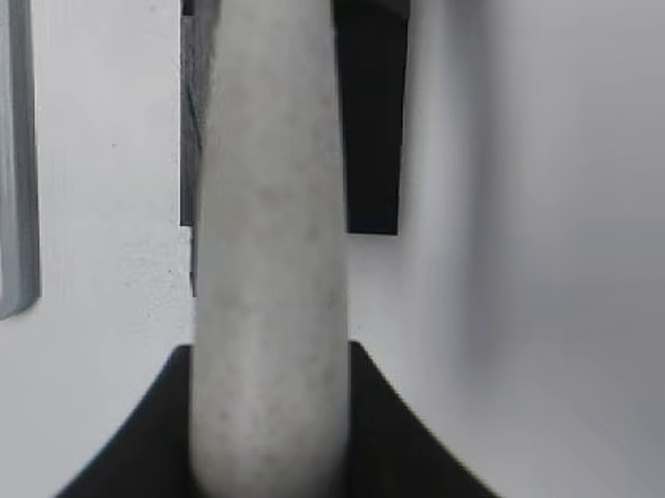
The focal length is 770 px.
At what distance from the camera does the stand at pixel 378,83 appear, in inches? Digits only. 10.5
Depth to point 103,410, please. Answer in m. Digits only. 0.298
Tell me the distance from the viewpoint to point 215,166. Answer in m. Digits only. 0.088
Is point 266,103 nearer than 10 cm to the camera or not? Yes.
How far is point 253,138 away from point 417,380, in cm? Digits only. 21.9
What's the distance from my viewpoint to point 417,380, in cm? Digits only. 29.2
